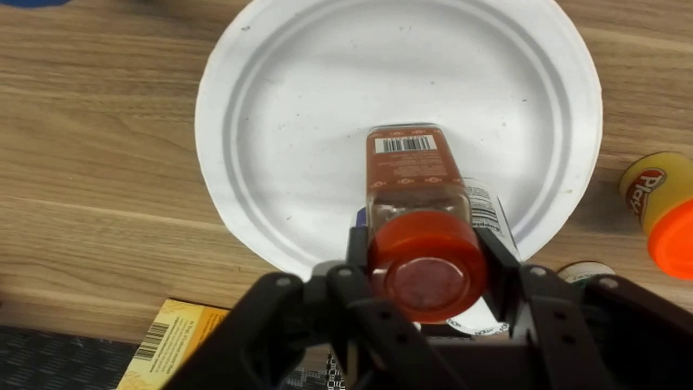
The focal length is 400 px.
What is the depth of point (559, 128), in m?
0.202
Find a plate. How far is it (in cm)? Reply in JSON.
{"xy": [308, 162], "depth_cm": 24.7}
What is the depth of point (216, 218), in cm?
28.3
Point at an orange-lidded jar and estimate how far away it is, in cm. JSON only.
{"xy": [664, 212], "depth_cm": 19.2}
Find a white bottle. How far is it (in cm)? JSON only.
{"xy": [483, 202], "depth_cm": 20.9}
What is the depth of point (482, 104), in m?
0.215
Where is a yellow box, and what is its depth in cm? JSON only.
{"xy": [168, 346], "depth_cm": 30.6}
